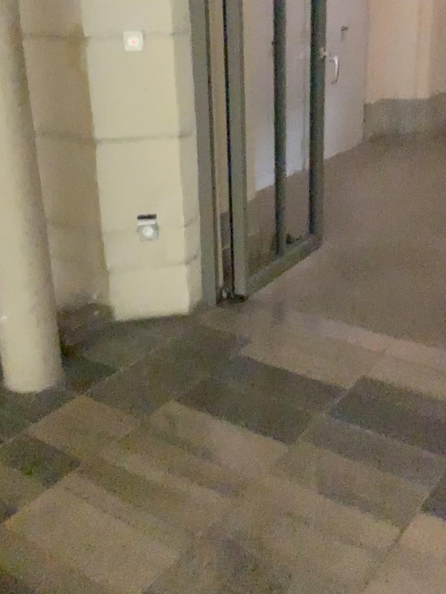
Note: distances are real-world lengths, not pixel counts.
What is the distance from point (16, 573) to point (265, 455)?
2.68 feet

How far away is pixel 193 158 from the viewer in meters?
3.13

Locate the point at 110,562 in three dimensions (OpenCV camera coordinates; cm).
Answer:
(-30, 70, 204)

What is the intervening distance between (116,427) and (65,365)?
50 cm

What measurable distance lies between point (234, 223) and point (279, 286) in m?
0.38

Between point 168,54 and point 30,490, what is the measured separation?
1.70 metres

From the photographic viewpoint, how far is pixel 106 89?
2.89m

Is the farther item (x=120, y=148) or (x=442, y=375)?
(x=120, y=148)

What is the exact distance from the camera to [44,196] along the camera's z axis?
3.23 metres

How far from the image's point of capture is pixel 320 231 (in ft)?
14.2

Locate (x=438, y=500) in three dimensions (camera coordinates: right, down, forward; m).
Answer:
(0.63, 0.59, 2.20)

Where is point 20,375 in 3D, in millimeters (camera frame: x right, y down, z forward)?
(-744, 288, 2781)

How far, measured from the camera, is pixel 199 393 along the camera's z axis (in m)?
2.78

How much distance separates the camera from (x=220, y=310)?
3.42 meters

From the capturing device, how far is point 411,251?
157 inches

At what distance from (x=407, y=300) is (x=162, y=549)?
1.84m

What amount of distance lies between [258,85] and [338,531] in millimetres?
2482

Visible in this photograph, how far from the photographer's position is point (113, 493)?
90.1 inches

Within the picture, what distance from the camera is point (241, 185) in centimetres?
363
